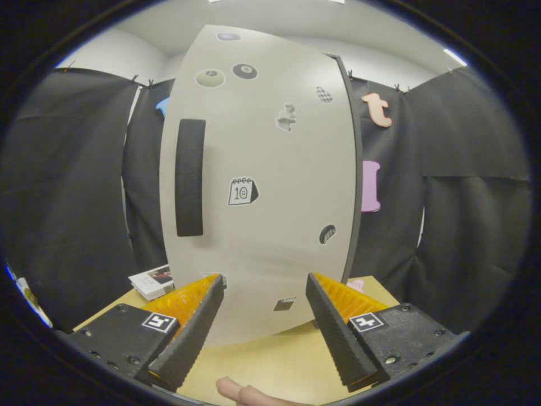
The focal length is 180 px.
1. depth check: the spot at (386, 262) vs the spot at (120, 207), which is farther
spot at (386, 262)
2. What is the depth value of the spot at (391, 230)? [meters] Just the number.
0.895
3. Please report the distance between the lens and the spot at (154, 314). [meters] Just the number.
0.066
4. Estimate depth: the spot at (399, 154). [meters] Just the number.
0.856
5. Could you estimate how far the spot at (154, 108) is from the camera? [meters] Just the number.
0.822
6. the depth at the spot at (391, 129)? [meters] Just the number.
0.849
7. Please determine how far apart the spot at (391, 230) and the spot at (399, 154) are. [meters] Just the number.
0.515
